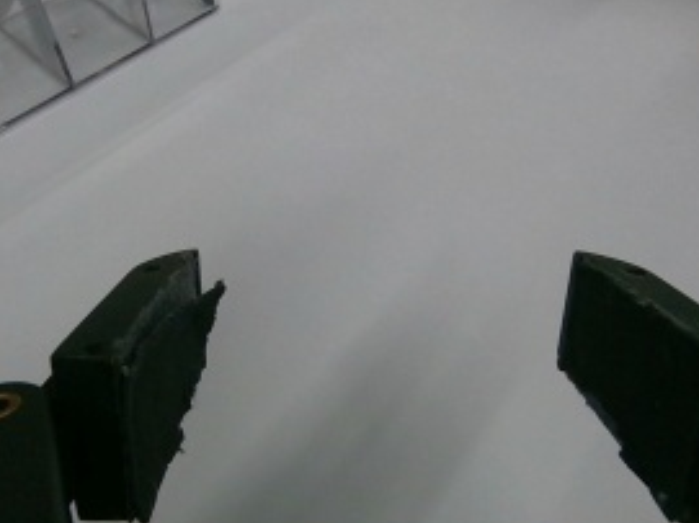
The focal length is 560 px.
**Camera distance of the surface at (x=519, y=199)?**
225 mm

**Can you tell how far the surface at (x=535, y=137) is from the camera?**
243 mm

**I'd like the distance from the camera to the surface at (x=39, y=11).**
197 mm

